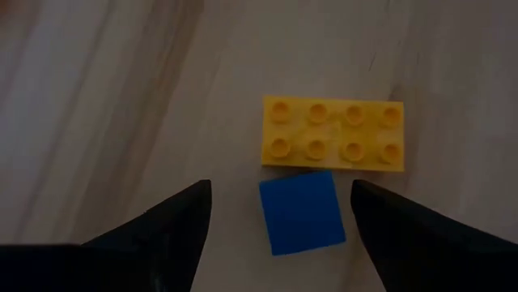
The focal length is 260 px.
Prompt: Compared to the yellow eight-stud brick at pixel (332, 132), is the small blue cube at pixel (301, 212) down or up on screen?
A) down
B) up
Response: A)

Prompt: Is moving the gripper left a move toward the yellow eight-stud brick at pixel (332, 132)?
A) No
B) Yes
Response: A)

